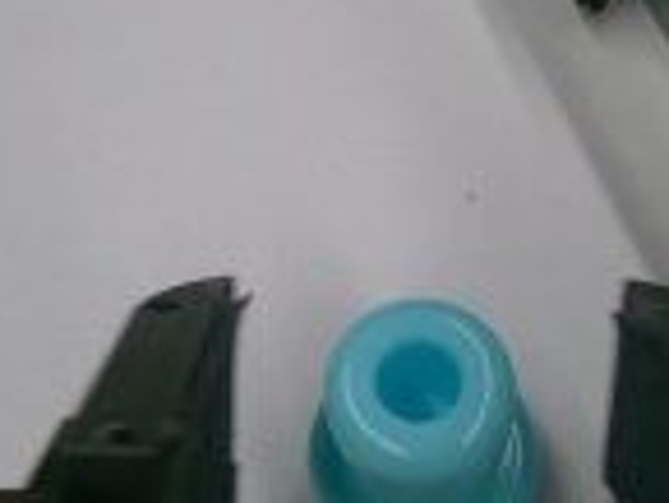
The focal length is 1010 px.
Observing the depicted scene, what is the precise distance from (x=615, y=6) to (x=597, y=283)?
1.85 inches

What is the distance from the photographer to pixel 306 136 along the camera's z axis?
0.149m

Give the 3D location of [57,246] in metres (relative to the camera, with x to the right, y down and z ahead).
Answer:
(-0.040, -0.001, 0.144)

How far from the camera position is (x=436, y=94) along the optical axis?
150 millimetres

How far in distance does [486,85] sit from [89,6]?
0.215 ft

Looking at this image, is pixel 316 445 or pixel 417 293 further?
pixel 417 293

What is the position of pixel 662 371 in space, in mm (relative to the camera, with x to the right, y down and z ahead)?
(27, 10, 83)

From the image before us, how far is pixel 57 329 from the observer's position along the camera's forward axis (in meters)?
0.138

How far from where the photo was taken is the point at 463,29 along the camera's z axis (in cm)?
15.5

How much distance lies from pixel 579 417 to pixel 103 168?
0.077 metres

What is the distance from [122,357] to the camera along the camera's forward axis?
0.272 feet

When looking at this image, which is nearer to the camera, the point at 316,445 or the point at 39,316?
the point at 316,445

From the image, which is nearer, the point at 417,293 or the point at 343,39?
the point at 417,293

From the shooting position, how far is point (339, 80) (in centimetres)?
15.3

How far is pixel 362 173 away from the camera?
14.5 centimetres

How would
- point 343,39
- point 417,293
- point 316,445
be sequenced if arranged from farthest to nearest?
point 343,39 > point 417,293 > point 316,445

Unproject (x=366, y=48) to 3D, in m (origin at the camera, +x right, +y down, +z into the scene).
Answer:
(0.005, -0.031, 0.155)

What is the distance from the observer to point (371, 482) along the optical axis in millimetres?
95

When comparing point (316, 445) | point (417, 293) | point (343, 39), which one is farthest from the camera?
point (343, 39)

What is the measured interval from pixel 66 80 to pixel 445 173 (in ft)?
0.201

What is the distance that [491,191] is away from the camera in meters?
0.142

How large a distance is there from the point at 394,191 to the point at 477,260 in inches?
0.63

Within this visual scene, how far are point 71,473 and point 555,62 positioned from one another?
0.107 meters
